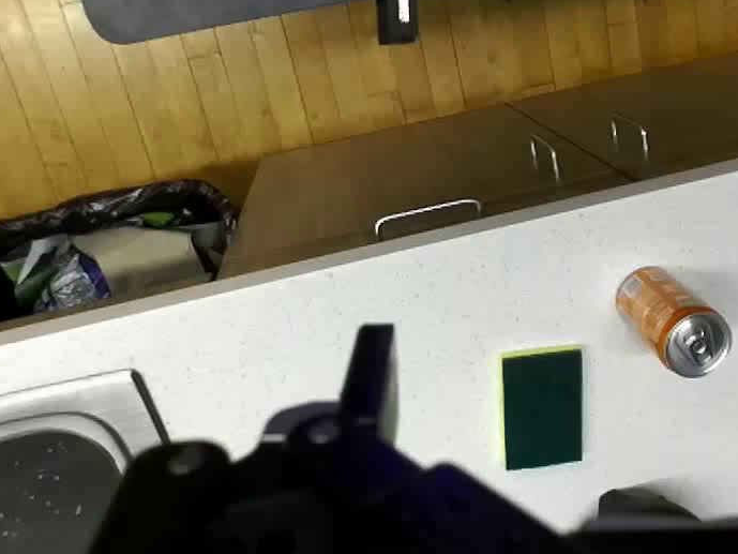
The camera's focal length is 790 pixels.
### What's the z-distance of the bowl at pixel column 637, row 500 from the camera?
The bowl at pixel column 637, row 500 is at a depth of 721 millimeters.

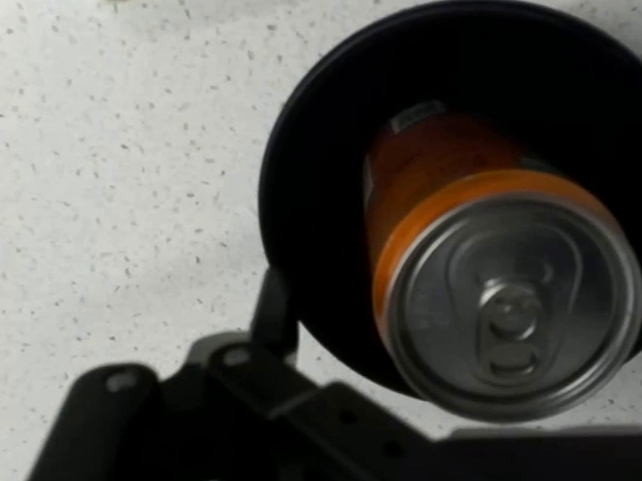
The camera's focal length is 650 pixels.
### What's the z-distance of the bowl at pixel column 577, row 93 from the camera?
The bowl at pixel column 577, row 93 is at a depth of 161 millimeters.

